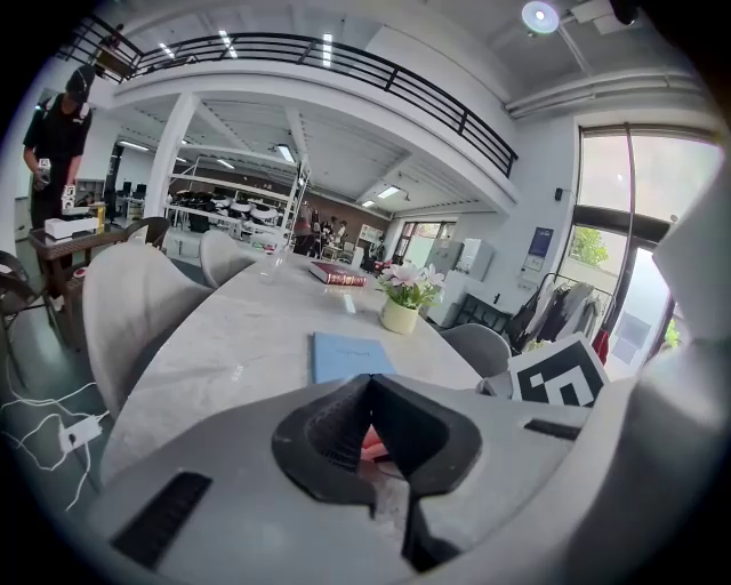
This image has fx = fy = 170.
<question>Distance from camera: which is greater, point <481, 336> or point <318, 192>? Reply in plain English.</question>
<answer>Between point <318, 192> and point <481, 336>, the one that lies farther from the camera is point <318, 192>.</answer>
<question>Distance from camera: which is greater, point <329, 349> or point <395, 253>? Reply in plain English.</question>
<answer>Between point <395, 253> and point <329, 349>, the one that lies farther from the camera is point <395, 253>.</answer>
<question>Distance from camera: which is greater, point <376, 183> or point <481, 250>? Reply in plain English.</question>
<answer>Between point <481, 250> and point <376, 183>, the one that lies farther from the camera is point <376, 183>.</answer>
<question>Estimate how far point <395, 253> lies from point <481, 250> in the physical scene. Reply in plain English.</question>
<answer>From point <481, 250> to point <395, 253> it is 271 cm.</answer>
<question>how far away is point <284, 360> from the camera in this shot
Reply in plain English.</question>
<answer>The distance between the camera and point <284, 360> comes out to 25 cm.</answer>
